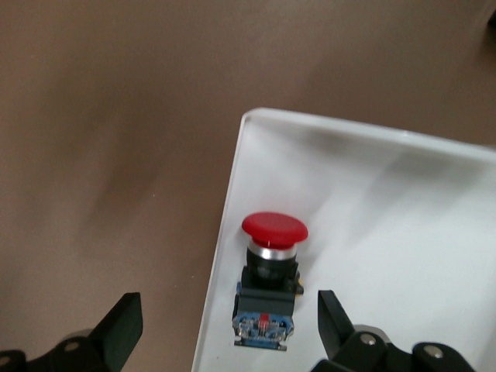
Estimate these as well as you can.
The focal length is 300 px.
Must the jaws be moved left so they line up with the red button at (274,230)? no
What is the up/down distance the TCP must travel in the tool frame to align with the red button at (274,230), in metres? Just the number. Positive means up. 0.033
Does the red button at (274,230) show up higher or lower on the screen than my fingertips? higher
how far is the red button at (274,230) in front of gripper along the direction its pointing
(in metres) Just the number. 0.015
